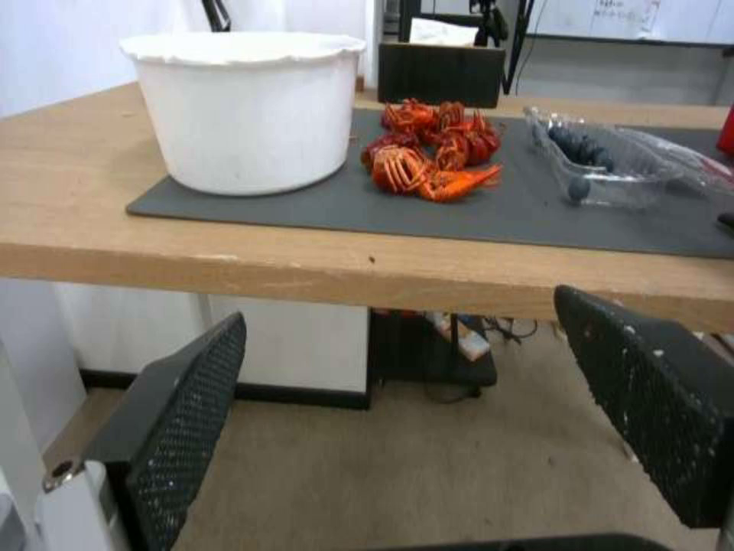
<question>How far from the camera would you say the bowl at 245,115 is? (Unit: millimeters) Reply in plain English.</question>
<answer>About 308 mm.</answer>
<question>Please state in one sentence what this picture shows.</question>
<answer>The picture shows a wooden table viewed from between two black gripper fingers, with a white tub, a pile of red crayfish and a clear plastic container on a grey mat.</answer>
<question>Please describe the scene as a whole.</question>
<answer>A light wooden table with a dark grey mat stands in an indoor room, and the mat holds a large white tub, red crayfish and a clear plastic container with dark round items. Two black, textured gripper fingers extend into the foreground. Beneath and behind the table are a brownish floor, white cabinet panels, some cables and part of a whiteboard.</answer>
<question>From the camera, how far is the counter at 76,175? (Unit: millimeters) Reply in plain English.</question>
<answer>It's roughly 388 mm from the lens.</answer>
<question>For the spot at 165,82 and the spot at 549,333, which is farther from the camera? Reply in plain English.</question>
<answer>the spot at 549,333</answer>
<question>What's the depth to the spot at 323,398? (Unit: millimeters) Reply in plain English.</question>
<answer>Somewhere near 1216 mm.</answer>
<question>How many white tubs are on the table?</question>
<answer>There is one white tub on the table.</answer>
